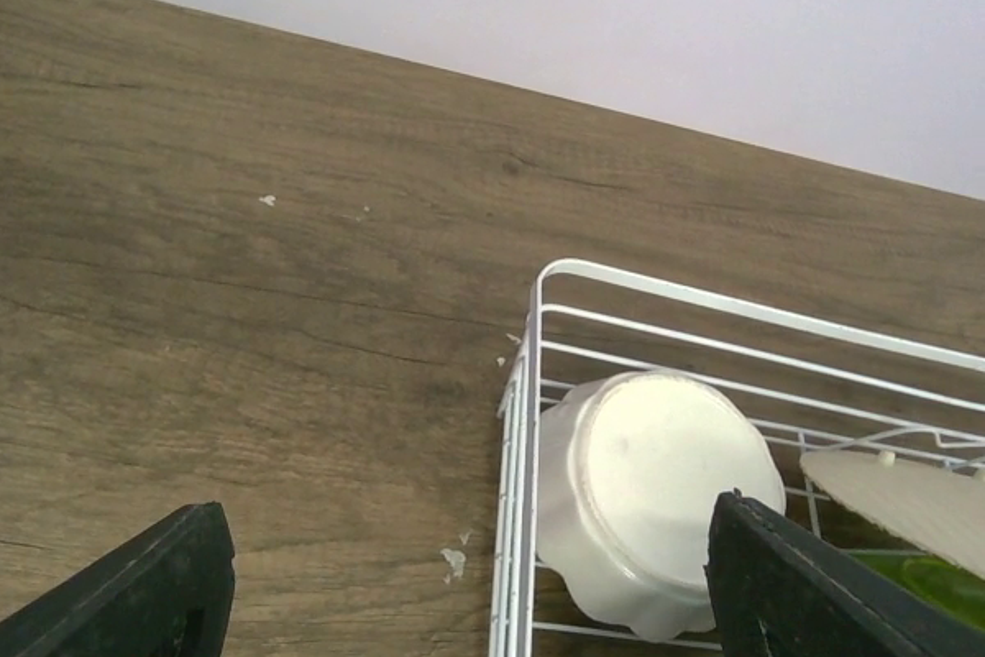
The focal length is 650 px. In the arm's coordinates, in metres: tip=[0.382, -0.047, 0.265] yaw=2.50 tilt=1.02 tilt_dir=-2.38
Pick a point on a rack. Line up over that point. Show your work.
Rack: at (537, 385)
Going straight down, the gripper lands at: (334, 652)
Offset right in the image ≈ 0.064 m
Offset up in the image ≈ 0.090 m
Image right, in the arm's axes = (cos(yaw), sin(yaw)) = (cos(2.50), sin(2.50)) = (-0.801, 0.598)
Image up, in the arm's axes = (-sin(yaw), cos(yaw)) = (-0.598, -0.801)
Move = offset right · image right + offset up · image up = 0.064 · (-0.801, 0.598) + 0.090 · (-0.598, -0.801) = (-0.105, -0.034) m
Target = tip + move = (0.382, -0.047) + (-0.105, -0.034) = (0.277, -0.081) m
Distance to move = √((-0.105)² + (-0.034)²) = 0.110 m
Lined up to begin with (within 0.02 m)? 0.110 ≥ 0.02, so no
